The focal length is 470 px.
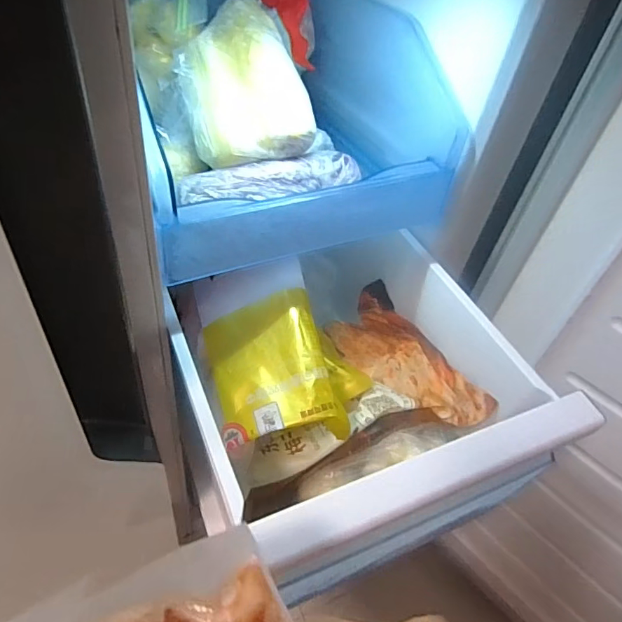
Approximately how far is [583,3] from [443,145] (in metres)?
0.138

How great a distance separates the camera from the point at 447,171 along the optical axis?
1.436 feet

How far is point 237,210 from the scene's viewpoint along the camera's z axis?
359 mm

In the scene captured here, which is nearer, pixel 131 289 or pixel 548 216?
pixel 131 289

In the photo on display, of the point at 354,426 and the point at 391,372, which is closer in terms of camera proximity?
the point at 354,426

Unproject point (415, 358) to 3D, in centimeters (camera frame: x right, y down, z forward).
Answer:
(10.5, 4.8, 50.0)

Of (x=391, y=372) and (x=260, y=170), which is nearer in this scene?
(x=260, y=170)

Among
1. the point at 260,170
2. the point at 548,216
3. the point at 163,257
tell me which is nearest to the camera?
the point at 163,257

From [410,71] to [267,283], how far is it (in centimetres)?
24.4

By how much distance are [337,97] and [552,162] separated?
25.8 centimetres

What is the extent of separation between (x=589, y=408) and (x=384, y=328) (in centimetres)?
21.5

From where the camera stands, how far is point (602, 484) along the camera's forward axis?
524 millimetres

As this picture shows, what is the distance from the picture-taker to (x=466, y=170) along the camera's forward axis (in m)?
0.444

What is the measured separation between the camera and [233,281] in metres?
0.462

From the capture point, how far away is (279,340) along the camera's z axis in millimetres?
422

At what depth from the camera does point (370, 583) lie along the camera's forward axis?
0.842 m

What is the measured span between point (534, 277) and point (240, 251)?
0.937 ft

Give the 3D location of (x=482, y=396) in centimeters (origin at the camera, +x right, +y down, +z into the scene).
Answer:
(15.9, 7.9, 46.4)

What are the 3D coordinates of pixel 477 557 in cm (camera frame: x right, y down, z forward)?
(23.1, 34.6, 71.0)

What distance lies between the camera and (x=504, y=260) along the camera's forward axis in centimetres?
48.6

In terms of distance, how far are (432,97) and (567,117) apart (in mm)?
110

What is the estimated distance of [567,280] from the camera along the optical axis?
449 millimetres

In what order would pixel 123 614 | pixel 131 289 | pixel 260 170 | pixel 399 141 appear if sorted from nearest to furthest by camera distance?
pixel 123 614, pixel 131 289, pixel 260 170, pixel 399 141
